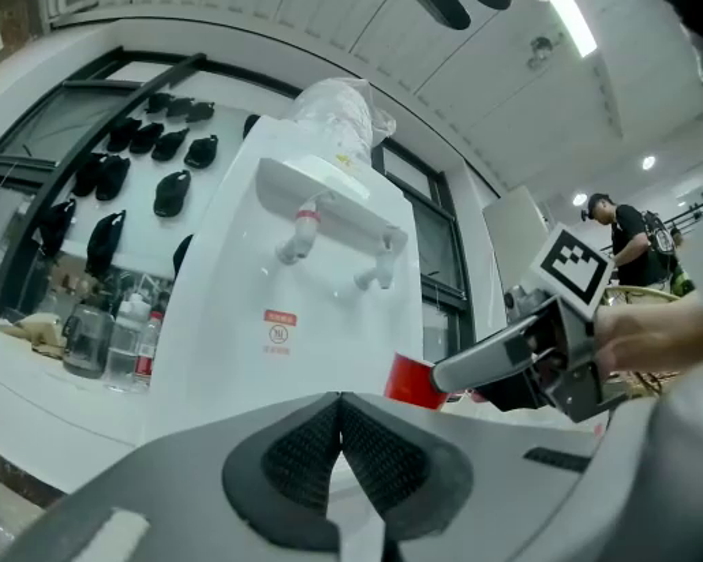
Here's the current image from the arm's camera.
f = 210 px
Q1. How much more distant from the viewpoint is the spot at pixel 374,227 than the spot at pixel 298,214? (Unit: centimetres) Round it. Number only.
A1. 11

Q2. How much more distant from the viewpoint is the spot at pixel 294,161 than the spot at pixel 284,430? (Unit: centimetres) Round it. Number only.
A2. 16

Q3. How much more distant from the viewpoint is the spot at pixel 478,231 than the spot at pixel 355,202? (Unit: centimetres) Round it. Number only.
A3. 134

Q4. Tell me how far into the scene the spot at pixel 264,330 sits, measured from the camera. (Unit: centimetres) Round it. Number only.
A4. 18

